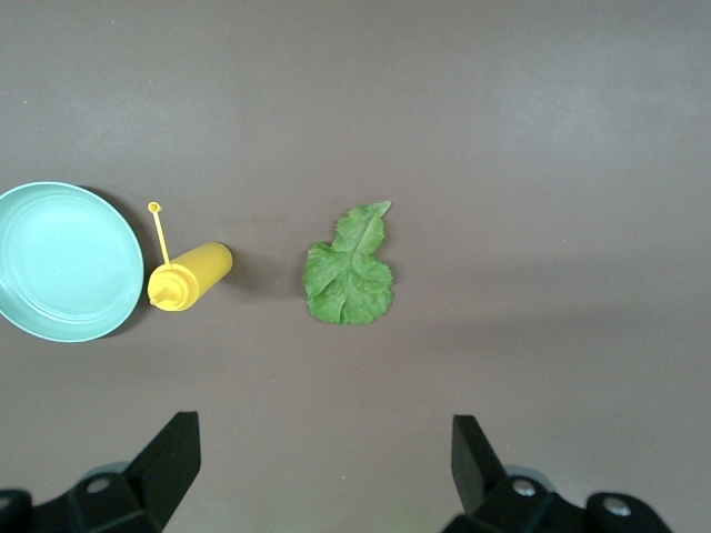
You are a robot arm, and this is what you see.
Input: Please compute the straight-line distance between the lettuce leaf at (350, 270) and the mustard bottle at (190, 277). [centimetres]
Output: 20.0 cm
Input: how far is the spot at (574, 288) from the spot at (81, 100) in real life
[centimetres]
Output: 65.7 cm
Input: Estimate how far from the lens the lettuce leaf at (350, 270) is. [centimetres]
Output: 54.3 cm
